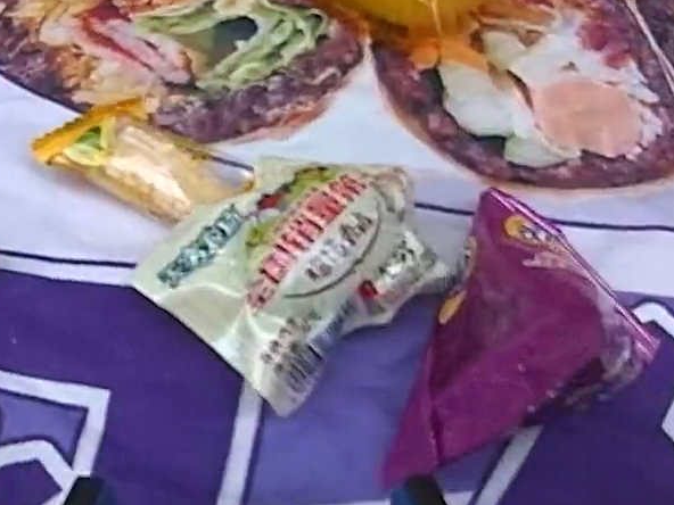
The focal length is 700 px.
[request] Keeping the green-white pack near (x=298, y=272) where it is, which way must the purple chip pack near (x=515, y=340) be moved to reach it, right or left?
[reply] left
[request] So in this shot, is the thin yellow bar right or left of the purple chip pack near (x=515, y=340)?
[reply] left
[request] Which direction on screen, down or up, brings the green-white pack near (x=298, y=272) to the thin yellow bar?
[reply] up
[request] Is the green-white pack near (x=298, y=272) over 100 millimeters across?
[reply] no
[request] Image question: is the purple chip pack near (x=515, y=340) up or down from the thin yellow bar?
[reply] down
